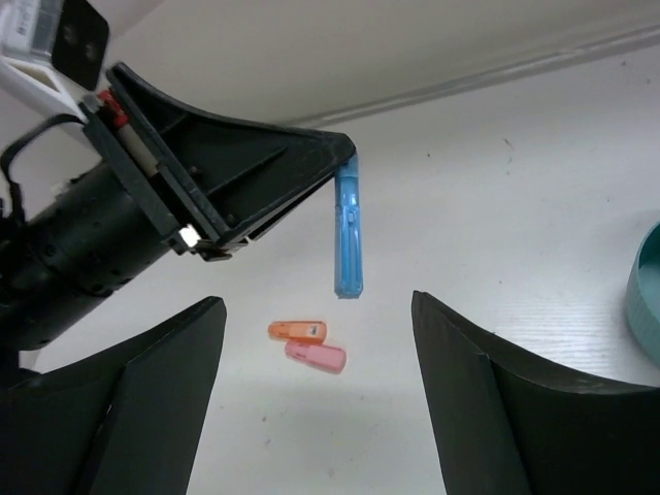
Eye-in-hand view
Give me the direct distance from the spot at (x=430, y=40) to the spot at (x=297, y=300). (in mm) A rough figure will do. around 427 millimeters
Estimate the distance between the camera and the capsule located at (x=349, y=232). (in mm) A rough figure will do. around 213 millimeters
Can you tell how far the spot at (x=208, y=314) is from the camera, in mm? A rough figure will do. around 131 millimeters
